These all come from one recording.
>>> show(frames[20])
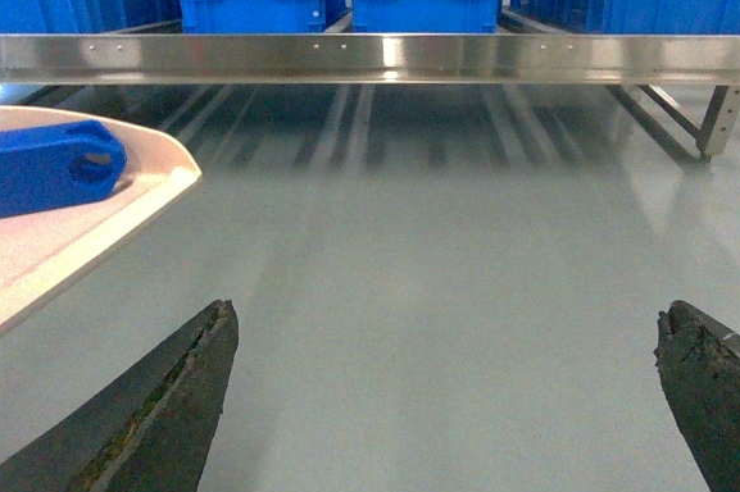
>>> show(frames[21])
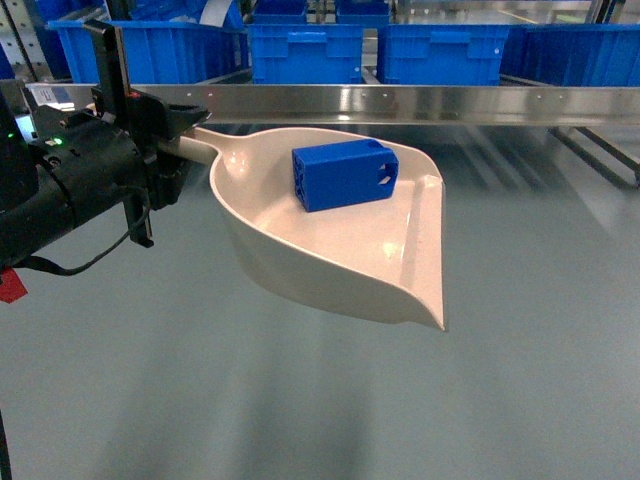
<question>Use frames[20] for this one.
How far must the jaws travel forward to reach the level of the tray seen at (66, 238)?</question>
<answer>0.152 metres</answer>
